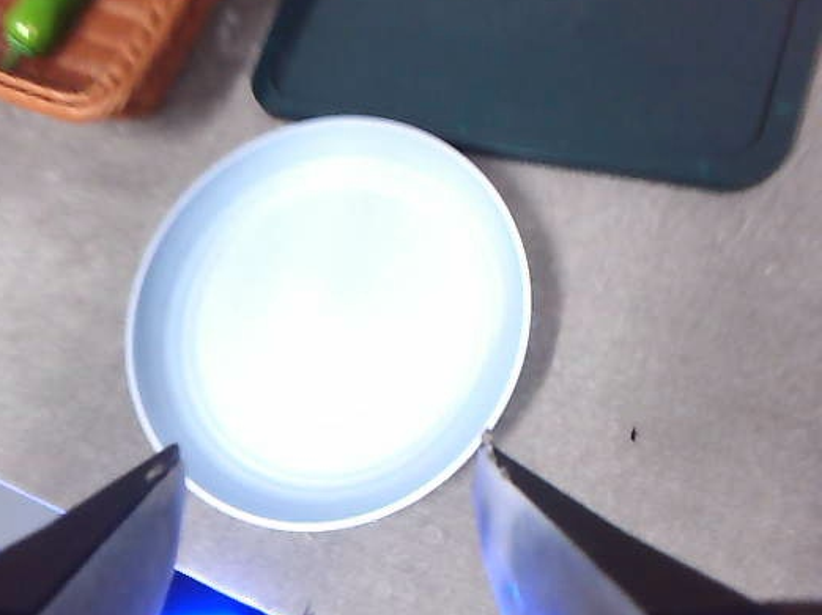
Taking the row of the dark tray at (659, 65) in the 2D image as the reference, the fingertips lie below it.
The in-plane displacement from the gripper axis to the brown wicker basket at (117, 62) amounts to 108mm to the left and 67mm up.
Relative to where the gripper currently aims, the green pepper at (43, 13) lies 176mm to the left and 93mm up.
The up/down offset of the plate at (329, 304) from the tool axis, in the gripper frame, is 47mm down.
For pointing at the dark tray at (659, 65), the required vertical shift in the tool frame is up.
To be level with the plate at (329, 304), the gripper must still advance 233mm.
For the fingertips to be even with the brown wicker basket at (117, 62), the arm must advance 280mm.
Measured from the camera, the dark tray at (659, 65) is 329mm away.
